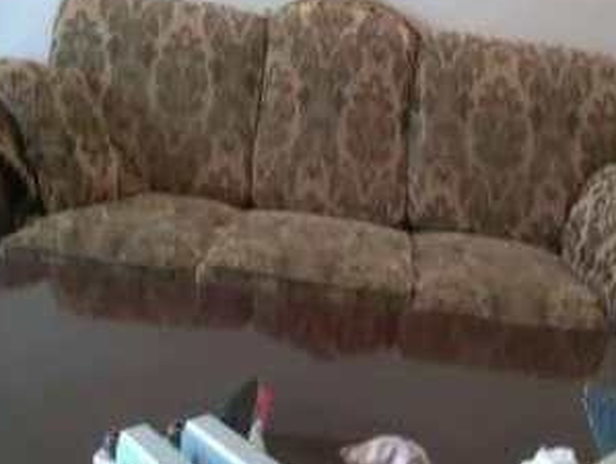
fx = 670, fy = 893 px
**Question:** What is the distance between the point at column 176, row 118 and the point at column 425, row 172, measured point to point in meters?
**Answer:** 0.88

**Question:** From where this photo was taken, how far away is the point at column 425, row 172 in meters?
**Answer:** 2.27

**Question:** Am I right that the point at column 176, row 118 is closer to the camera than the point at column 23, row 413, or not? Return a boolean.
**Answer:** False

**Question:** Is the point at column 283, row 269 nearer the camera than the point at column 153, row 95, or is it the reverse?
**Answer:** point at column 283, row 269

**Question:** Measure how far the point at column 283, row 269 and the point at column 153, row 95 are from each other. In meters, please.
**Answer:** 0.89

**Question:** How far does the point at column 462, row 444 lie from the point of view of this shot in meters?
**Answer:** 0.92

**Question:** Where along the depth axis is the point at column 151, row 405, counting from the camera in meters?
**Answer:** 0.96

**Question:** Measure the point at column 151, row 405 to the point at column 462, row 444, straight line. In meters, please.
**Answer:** 0.43

